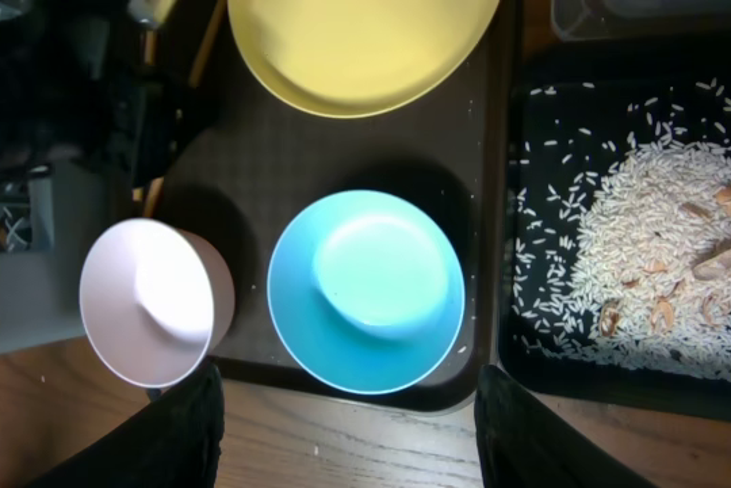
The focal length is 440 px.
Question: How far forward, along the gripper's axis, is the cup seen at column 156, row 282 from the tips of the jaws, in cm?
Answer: 23.9cm

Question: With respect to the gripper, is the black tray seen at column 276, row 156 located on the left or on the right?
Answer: left

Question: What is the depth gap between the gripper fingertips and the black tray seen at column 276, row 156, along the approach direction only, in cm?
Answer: 24.6cm

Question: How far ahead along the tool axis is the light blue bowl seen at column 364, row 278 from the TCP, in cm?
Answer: 19.0cm

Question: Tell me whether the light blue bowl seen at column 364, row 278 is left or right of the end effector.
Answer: right

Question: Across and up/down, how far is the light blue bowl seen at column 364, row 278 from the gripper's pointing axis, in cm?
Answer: 1.3cm to the right, then 7.6cm down

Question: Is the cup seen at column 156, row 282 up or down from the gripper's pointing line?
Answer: down

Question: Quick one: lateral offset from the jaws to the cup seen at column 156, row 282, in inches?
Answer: 6.1in to the left

